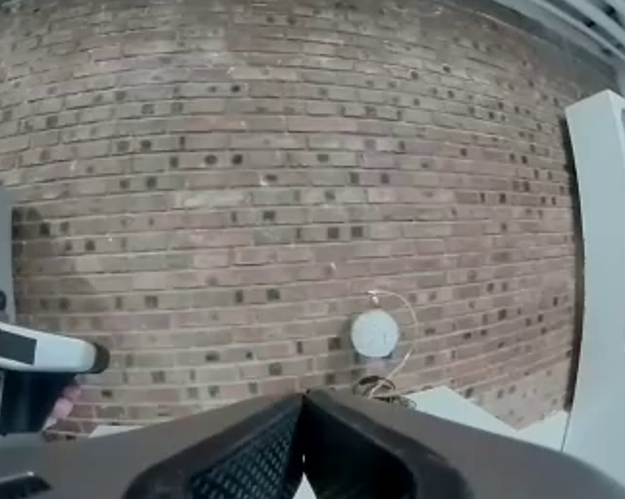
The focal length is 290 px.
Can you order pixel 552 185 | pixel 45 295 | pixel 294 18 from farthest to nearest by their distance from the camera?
pixel 552 185 → pixel 294 18 → pixel 45 295

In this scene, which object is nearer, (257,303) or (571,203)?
(257,303)

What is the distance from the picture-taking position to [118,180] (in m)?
0.775

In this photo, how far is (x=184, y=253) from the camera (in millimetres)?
817

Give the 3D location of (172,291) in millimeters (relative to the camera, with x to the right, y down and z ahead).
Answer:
(-413, 126, 808)

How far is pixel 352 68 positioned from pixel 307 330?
36.01 inches

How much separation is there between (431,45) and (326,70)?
0.504m

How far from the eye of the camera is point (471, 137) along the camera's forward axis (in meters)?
1.039

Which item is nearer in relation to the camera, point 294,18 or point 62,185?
point 62,185

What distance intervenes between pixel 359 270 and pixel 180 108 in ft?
2.529

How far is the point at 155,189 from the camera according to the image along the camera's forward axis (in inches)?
31.49

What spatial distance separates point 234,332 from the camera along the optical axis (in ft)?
2.769

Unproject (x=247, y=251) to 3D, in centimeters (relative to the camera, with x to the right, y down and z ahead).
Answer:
(-19.3, 0.6, 85.6)

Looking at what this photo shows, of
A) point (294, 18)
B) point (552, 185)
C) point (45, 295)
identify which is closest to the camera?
point (45, 295)

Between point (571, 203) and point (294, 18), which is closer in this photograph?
point (294, 18)

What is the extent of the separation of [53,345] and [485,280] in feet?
4.025

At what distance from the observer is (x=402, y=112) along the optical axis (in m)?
0.973

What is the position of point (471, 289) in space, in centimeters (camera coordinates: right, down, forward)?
(60.3, 15.4, 102.4)

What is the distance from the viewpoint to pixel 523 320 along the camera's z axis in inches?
42.80

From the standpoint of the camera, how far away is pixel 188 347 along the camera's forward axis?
0.814m

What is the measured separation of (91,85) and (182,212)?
56.0 cm

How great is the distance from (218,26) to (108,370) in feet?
3.943

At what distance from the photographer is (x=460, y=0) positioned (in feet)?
3.510
